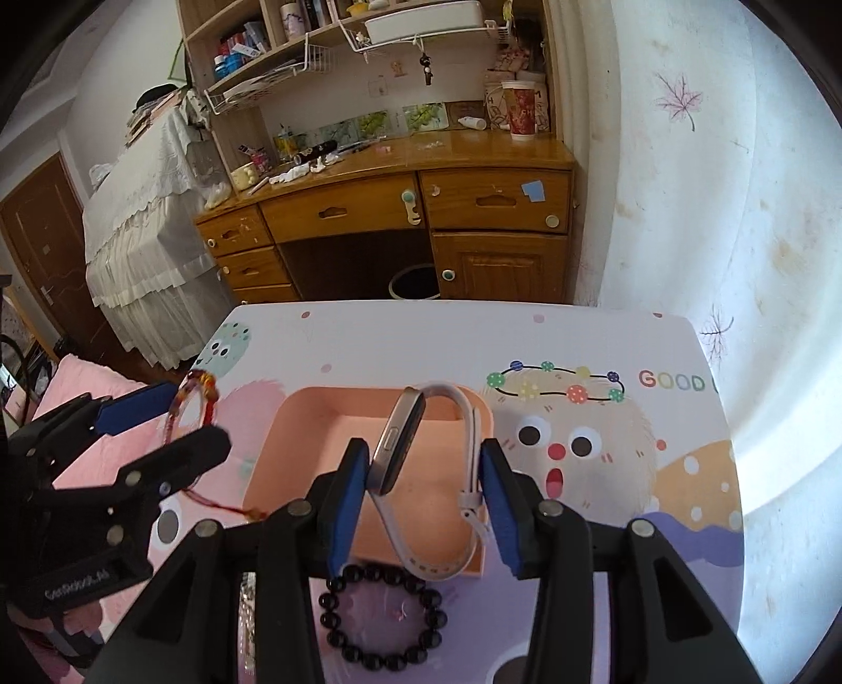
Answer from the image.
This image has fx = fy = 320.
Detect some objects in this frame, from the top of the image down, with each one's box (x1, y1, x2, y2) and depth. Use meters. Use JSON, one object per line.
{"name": "red paper cup", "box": [502, 81, 537, 140], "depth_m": 0.561}
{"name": "wooden desk", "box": [196, 130, 576, 303], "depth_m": 0.657}
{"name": "trash can", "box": [388, 264, 440, 300], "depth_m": 1.195}
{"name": "white lace cover", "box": [99, 270, 234, 369], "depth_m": 1.215}
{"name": "pink plastic tray", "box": [244, 387, 493, 575], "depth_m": 0.273}
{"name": "black bead bracelet", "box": [318, 565, 447, 672], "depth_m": 0.159}

